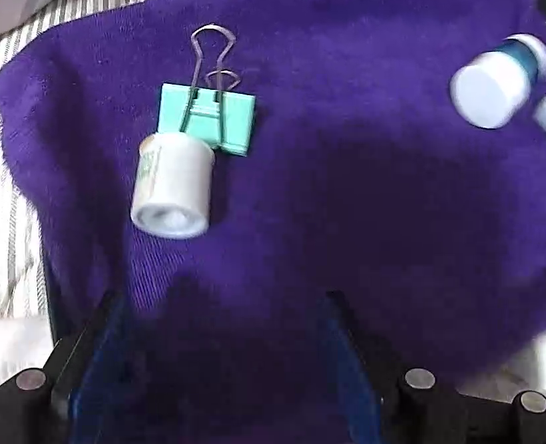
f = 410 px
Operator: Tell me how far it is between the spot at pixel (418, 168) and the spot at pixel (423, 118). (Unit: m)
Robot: 0.034
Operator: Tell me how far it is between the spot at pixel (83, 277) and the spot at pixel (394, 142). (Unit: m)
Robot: 0.152
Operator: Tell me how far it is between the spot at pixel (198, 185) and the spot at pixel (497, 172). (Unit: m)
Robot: 0.154
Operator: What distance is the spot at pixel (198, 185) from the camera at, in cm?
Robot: 14.7
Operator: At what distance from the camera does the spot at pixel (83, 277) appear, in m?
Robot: 0.127
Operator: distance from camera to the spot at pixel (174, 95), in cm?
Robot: 17.0
